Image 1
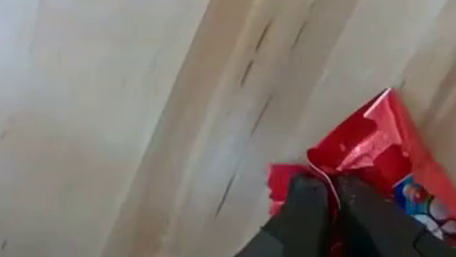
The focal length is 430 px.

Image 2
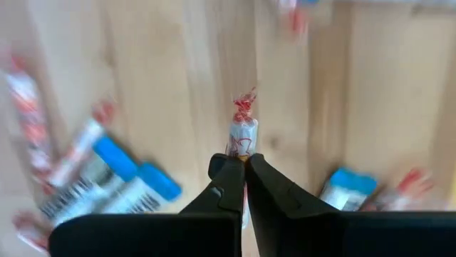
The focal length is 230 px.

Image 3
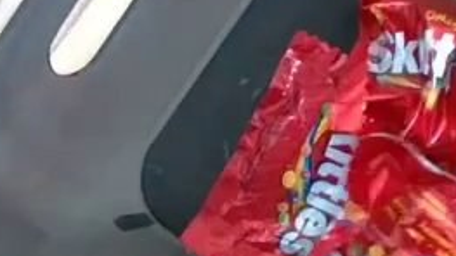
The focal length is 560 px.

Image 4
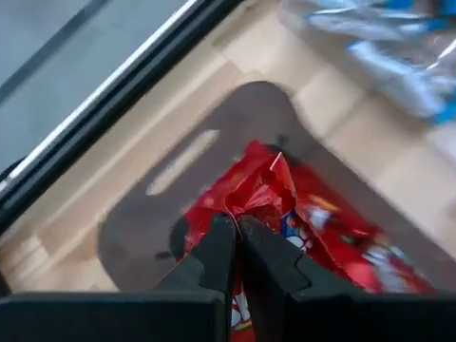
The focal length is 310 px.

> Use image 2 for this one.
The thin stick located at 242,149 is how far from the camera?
approximately 10.2 cm
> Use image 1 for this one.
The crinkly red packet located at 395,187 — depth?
approximately 9.8 cm
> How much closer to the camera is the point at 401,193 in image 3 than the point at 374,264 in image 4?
2.6 cm
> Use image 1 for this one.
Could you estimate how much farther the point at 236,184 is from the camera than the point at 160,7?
approximately 2.0 cm
